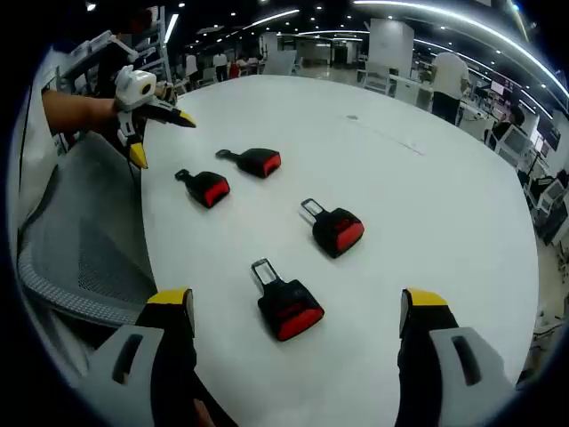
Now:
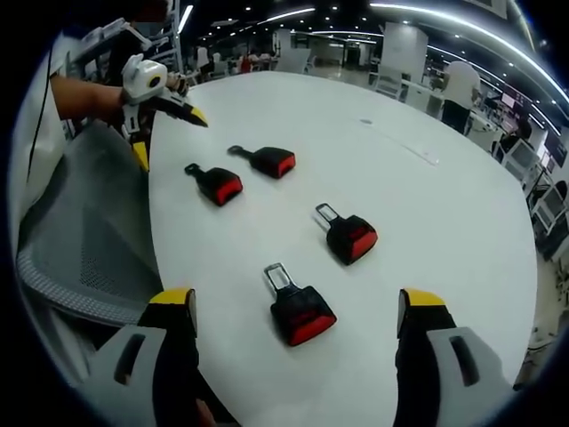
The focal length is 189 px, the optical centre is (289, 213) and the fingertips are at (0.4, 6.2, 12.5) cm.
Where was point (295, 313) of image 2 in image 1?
[282, 307]
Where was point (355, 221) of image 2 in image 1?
[339, 213]
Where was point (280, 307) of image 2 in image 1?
[267, 301]
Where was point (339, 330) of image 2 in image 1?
[328, 323]
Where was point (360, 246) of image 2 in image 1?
[346, 238]
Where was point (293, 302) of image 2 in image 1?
[280, 296]
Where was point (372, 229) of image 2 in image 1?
[358, 221]
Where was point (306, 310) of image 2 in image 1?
[292, 303]
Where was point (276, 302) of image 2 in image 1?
[263, 297]
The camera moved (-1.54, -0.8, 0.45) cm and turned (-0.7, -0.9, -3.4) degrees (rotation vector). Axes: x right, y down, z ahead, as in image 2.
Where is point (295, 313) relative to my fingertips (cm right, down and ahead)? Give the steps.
In image 1: (282, 307)
Lens distortion: too large to triangulate
Depth by eye ~ 15.6 cm
Right of the camera ~ 0.6 cm
Down from the camera ~ 9.2 cm
From the fingertips = (right, down, depth) - fingertips = (0.6, 9.2, 15.6) - (0.4, 6.2, 12.5) = (0.2, 3.0, 3.1) cm
Between the fingers? no
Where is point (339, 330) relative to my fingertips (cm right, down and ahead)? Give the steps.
In image 1: (328, 323)
Lens distortion: too large to triangulate
Depth by eye ~ 16.6 cm
Right of the camera ~ 5.2 cm
Down from the camera ~ 12.3 cm
From the fingertips = (right, down, depth) - fingertips = (5.2, 12.3, 16.6) - (0.4, 6.2, 12.5) = (4.8, 6.1, 4.1) cm
Between the fingers? no
